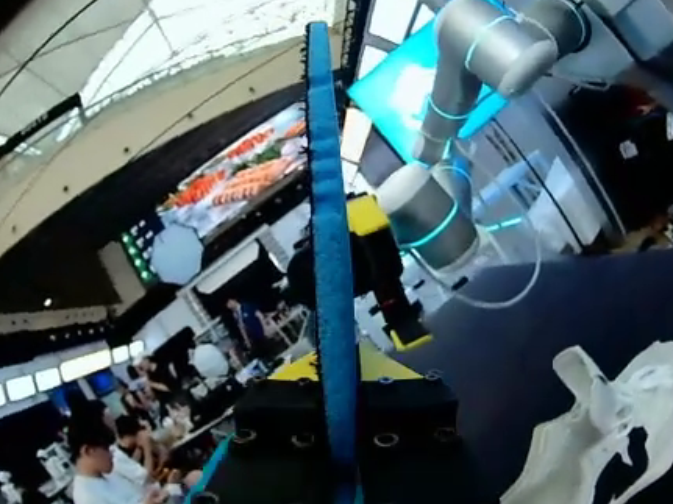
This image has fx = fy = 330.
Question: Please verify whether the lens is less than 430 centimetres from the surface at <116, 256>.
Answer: no

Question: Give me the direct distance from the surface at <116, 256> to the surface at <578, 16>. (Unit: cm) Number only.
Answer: 788.0

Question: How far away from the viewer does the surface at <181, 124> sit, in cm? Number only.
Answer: 495.7

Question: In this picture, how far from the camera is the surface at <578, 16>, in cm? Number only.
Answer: 36.7

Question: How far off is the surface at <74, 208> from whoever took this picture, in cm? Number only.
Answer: 472.4

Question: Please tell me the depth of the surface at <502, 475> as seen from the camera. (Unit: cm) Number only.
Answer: 30.2

